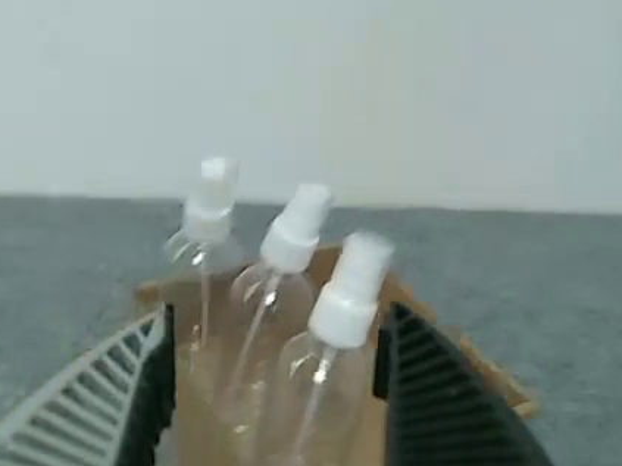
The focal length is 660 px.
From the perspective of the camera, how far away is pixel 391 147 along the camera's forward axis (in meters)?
0.630

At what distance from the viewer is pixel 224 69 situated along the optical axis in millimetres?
544

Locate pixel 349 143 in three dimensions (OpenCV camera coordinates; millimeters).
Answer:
(35, -83, 616)

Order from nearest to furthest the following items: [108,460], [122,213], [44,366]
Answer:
[108,460] < [44,366] < [122,213]

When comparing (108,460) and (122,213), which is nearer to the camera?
(108,460)

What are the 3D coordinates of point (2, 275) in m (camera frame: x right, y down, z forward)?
(-0.225, 0.031, 0.468)

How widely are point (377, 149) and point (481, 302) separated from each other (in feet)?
0.556

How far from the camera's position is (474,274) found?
23.04 inches

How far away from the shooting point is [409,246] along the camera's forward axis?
60.4cm

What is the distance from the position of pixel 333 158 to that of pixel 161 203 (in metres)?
0.165

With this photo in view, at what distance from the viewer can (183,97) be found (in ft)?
1.808

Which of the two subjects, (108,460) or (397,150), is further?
(397,150)

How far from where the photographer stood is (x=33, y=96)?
521mm

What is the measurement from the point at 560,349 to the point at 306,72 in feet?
0.975

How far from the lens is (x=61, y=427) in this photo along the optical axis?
3.59 inches

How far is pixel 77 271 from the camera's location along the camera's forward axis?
490 mm

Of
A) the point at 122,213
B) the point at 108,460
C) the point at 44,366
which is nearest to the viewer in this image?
the point at 108,460

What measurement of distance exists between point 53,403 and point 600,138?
2.230 feet

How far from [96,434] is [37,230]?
1.547ft

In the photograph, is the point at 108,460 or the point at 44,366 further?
the point at 44,366

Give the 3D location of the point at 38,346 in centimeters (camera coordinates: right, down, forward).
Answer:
(-17.6, 7.4, 41.8)

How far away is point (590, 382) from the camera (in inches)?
19.75

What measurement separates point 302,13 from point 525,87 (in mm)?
227
